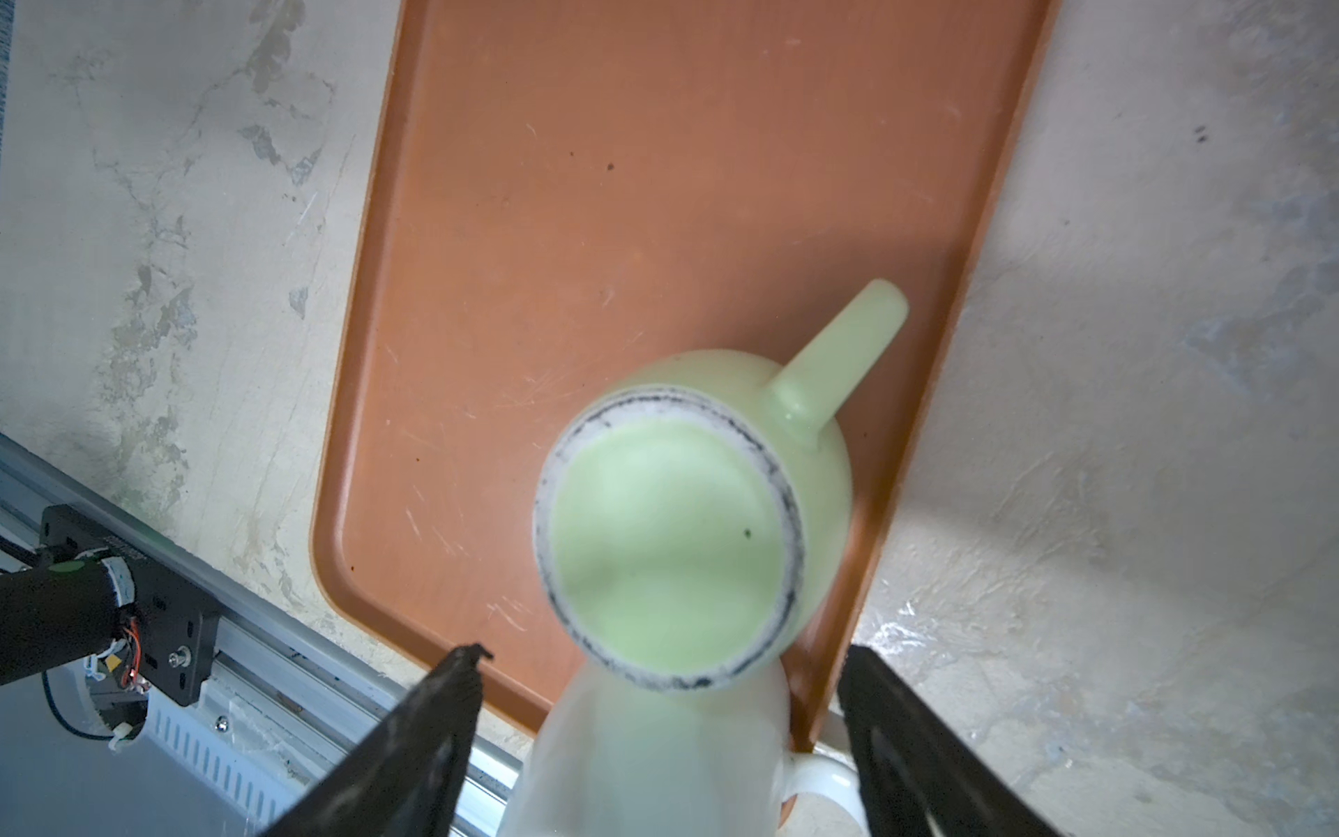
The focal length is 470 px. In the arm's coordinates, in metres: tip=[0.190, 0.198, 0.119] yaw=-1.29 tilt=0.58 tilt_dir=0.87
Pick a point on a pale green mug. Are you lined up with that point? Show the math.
Pale green mug: at (674, 536)
Spot straight below the gripper: (656, 681)
Gap right in the image ≈ 0.004 m
Gap up in the image ≈ 0.028 m
Image right, in the arm's axes = (cos(yaw), sin(yaw)) = (cos(-1.29), sin(-1.29)) = (0.277, -0.961)
Image up, in the arm's axes = (-sin(yaw), cos(yaw)) = (0.961, 0.277)
Move = gap right * image right + gap up * image up = 0.004 * (0.277, -0.961) + 0.028 * (0.961, 0.277) = (0.028, 0.004) m
New position = tip + move = (0.190, 0.198) + (0.028, 0.004) = (0.218, 0.202) m
Distance to move = sqrt(0.028^2 + 0.004^2) = 0.028 m
Lined up (within 0.02 m)? 0.028 >= 0.02, so no
